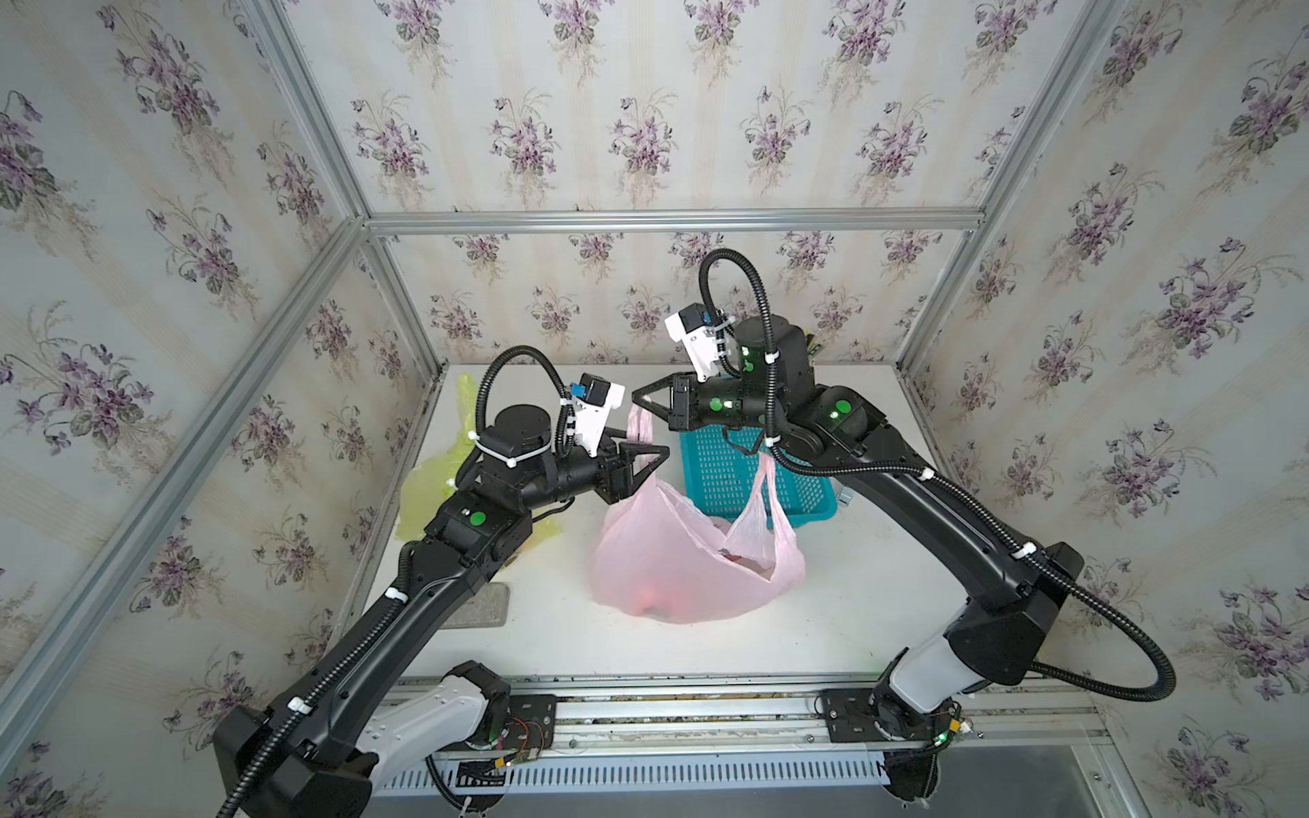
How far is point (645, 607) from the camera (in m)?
0.80
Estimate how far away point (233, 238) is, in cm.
67.3
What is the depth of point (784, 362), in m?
0.48
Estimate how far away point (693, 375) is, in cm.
57.8
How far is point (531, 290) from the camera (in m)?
1.10
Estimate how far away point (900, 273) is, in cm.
108.9
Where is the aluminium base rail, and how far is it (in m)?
(704, 717), 0.756 m
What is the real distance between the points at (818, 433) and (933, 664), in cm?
32.0
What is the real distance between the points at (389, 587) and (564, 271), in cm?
77.0
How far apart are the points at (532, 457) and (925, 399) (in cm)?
105.5
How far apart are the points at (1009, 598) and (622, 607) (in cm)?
54.0
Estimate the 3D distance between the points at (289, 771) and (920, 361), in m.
1.31
